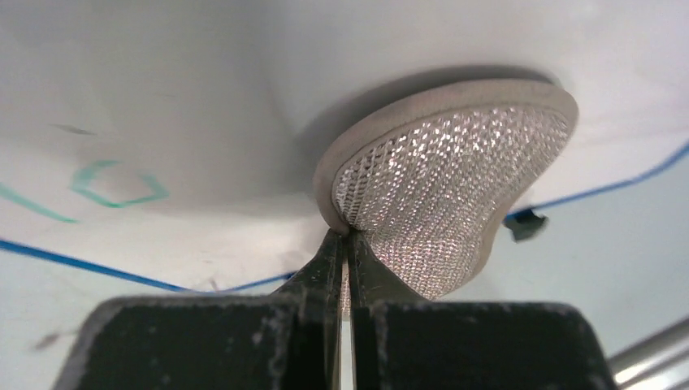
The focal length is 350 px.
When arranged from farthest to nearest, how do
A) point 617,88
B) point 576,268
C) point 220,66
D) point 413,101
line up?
point 576,268
point 617,88
point 413,101
point 220,66

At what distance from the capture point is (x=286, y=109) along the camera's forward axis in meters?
0.095

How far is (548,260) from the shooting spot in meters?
0.256

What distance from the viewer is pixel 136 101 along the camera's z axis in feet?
0.270

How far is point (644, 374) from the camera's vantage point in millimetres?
288

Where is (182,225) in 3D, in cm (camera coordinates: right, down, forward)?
(-6.7, 1.2, 14.2)

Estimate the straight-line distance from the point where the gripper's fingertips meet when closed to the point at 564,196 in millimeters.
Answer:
145

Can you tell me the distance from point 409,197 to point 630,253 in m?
0.229

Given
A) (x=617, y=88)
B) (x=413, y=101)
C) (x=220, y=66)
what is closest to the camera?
(x=220, y=66)

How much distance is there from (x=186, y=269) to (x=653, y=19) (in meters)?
0.212

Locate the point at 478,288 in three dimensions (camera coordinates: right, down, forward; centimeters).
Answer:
(9.9, 7.0, 26.3)

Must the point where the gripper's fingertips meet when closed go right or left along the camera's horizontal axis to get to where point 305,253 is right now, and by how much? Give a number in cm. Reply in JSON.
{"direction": "left", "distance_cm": 2.3}

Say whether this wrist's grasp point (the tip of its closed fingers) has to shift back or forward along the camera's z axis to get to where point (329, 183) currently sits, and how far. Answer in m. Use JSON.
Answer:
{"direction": "back", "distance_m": 0.031}

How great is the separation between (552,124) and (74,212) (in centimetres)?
16.5

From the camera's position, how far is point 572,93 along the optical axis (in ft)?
0.383

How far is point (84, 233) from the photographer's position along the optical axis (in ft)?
0.429

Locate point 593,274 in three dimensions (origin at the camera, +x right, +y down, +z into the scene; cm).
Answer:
(18.4, 5.9, 25.9)

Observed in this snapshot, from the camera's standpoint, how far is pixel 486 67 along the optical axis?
0.320 ft

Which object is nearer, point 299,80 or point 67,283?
point 299,80

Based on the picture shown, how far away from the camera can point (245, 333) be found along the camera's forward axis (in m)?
0.033

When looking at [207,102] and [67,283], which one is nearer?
[207,102]

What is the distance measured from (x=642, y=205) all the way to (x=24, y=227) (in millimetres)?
340

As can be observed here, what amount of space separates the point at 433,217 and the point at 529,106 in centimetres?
5.3

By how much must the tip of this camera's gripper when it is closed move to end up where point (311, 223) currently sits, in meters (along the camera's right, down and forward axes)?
(-0.016, -0.005, 0.015)

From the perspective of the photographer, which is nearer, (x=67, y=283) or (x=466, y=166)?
(x=466, y=166)

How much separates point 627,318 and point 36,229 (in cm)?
37.2

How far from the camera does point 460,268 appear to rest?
0.170 m
